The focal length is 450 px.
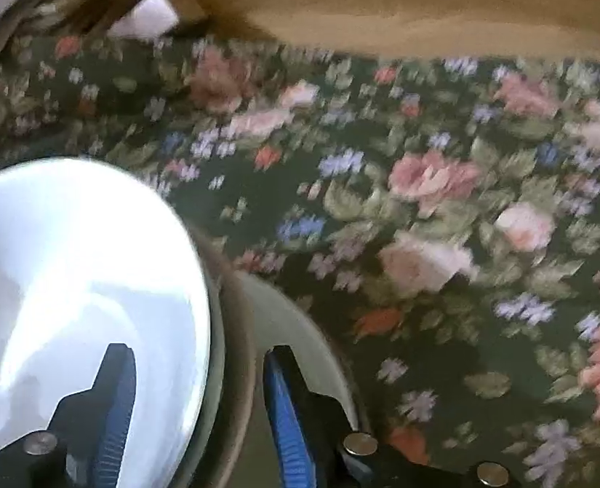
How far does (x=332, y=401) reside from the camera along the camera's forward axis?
96mm

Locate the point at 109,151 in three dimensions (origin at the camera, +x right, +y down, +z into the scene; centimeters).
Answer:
(-15.4, -7.8, 34.1)

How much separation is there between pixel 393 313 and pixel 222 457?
0.135 meters

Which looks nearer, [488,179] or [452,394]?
[452,394]

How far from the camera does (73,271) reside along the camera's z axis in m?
0.151

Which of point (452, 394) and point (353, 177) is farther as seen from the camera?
point (353, 177)

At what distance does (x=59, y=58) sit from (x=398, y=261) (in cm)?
29.4

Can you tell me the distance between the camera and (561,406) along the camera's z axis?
0.156 m

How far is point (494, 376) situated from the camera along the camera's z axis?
17.2cm

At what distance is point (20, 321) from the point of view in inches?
5.98

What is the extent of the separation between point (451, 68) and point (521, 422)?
0.318 metres

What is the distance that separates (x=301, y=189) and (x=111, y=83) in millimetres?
183

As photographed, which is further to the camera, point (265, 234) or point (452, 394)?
point (265, 234)

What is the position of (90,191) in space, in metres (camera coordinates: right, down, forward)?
(-0.070, -0.018, 0.139)

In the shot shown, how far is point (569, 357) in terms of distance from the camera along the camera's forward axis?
0.173m

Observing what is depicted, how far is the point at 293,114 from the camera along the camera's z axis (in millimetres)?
342

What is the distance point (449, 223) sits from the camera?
24.7cm
